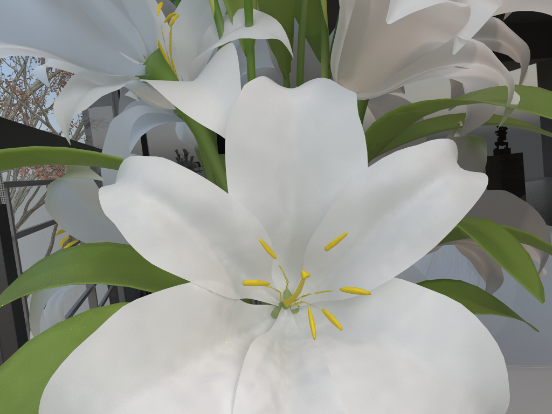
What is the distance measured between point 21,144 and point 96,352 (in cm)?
117

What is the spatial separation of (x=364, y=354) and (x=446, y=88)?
4.14 meters

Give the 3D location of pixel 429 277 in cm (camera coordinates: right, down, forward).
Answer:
(77, 38, 239)

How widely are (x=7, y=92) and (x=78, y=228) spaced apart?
7.45 m

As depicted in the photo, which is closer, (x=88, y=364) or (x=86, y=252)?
(x=88, y=364)

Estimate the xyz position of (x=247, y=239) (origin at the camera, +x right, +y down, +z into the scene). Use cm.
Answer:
(-1, 2, 23)

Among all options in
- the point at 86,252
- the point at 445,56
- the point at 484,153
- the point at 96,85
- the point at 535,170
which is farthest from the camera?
the point at 535,170

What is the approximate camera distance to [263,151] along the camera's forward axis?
239mm

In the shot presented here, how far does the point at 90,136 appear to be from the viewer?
162 inches

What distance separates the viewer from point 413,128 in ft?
1.33

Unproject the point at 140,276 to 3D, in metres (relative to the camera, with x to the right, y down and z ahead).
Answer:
(-0.09, 0.05, 0.31)

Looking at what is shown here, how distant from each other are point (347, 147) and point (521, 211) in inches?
9.2

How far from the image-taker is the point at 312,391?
0.68 ft

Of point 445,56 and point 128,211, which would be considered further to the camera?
point 445,56

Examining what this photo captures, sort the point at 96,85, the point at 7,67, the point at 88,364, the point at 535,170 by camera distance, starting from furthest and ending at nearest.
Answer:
the point at 535,170
the point at 7,67
the point at 96,85
the point at 88,364

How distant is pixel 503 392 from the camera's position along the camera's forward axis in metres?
0.21

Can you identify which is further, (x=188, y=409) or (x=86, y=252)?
(x=86, y=252)

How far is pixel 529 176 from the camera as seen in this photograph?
419cm

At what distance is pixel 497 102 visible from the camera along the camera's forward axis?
0.25 meters

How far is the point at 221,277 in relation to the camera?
0.76ft

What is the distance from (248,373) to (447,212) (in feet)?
0.37

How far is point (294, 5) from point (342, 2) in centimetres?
10

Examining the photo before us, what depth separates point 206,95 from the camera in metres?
0.27
